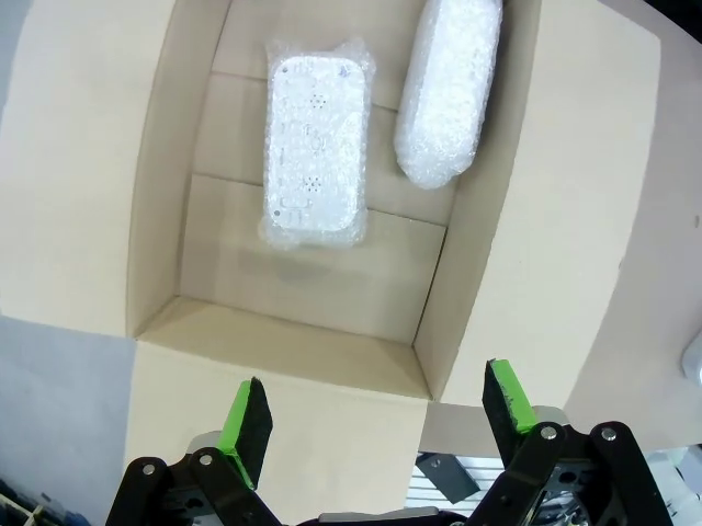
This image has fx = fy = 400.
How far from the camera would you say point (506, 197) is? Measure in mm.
253

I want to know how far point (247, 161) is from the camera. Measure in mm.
345

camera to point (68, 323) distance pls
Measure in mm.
264

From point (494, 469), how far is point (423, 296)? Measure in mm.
472

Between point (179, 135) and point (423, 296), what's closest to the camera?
point (179, 135)

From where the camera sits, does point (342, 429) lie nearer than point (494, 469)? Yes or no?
yes

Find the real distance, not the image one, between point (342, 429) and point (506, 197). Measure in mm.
213

